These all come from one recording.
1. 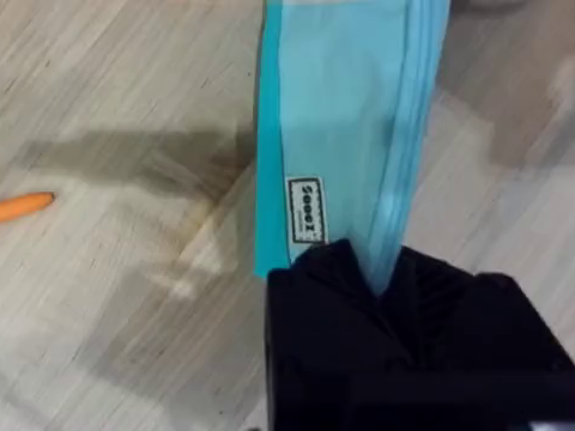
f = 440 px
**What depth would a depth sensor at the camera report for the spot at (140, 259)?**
From where the picture was taken, the spot at (140, 259) is about 9.4 inches away.

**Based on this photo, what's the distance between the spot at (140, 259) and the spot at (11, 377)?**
The spot at (11, 377) lies at a distance from the spot at (140, 259) of about 3.7 inches.

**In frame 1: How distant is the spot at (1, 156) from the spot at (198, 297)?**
From the spot at (198, 297) to the spot at (1, 156) it is 5.1 inches.

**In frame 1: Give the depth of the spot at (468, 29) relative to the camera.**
The spot at (468, 29) sits 11.0 inches from the camera.

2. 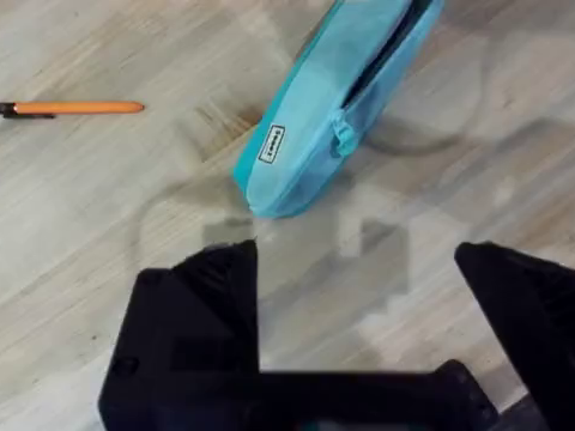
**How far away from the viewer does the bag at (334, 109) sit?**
The z-distance from the camera to the bag at (334, 109) is 12.4 inches.

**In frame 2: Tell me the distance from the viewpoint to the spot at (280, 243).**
From the lens, the spot at (280, 243) is about 16.1 inches away.

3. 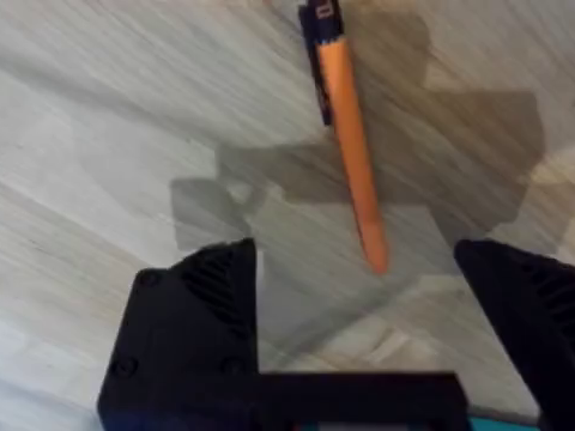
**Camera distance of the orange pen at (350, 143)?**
The camera's distance to the orange pen at (350, 143) comes out to 6.9 inches.

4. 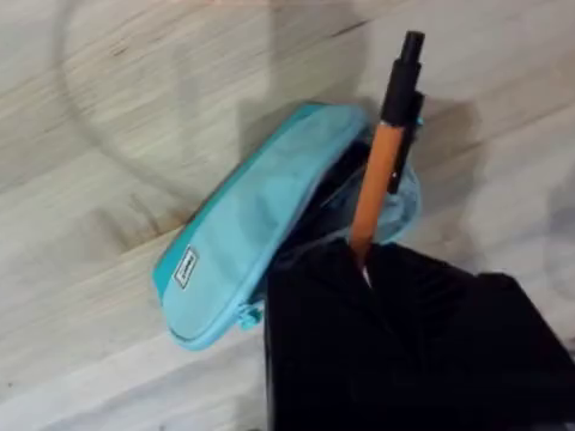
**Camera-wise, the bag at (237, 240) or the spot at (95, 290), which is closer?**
Between the bag at (237, 240) and the spot at (95, 290), the lens is nearest to the bag at (237, 240).

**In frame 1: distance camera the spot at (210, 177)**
The image puts the spot at (210, 177) at a depth of 9.7 inches.

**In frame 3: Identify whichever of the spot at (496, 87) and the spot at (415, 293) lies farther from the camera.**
Of the spot at (496, 87) and the spot at (415, 293), the one farther from the camera is the spot at (415, 293).

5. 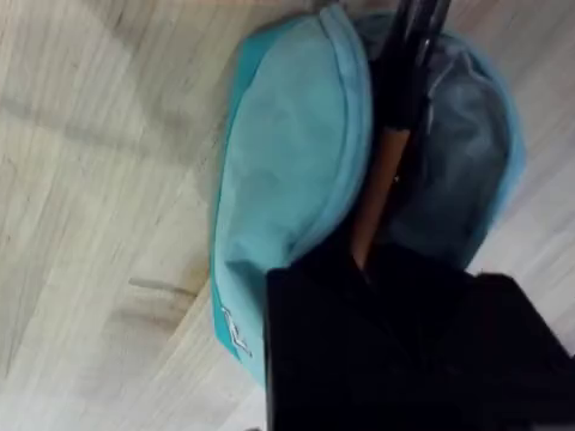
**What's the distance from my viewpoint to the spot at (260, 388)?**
The spot at (260, 388) is at a depth of 14.4 inches.

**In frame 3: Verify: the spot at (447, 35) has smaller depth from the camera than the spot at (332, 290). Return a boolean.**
True

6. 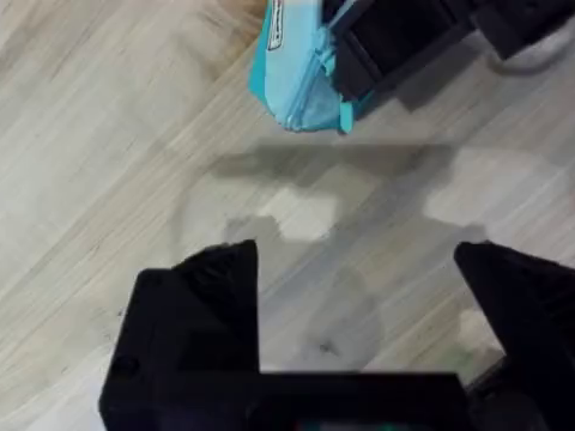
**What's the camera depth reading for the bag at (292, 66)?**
The bag at (292, 66) lies at roughly 10.0 inches from the camera.

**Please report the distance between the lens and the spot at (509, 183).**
As far as I can tell, the spot at (509, 183) is 12.3 inches from the camera.

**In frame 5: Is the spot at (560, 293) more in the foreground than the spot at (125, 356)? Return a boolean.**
False

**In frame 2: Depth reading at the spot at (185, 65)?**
Relative to the camera, the spot at (185, 65) sits at a depth of 15.8 inches.

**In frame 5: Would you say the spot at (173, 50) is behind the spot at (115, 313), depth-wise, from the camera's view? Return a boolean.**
False

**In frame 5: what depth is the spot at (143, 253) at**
The distance between the lens and the spot at (143, 253) is 10.1 inches.

